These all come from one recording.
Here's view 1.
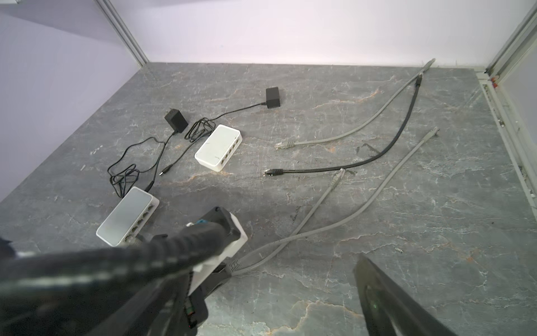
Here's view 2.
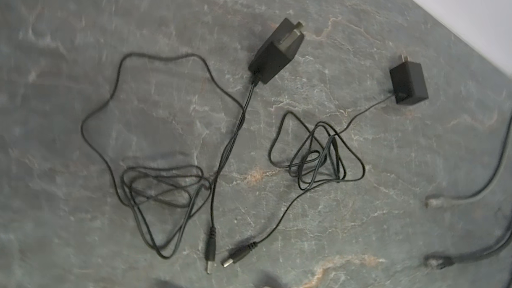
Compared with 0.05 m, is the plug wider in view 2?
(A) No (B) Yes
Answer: (A)
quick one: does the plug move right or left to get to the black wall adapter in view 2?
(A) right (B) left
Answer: (A)
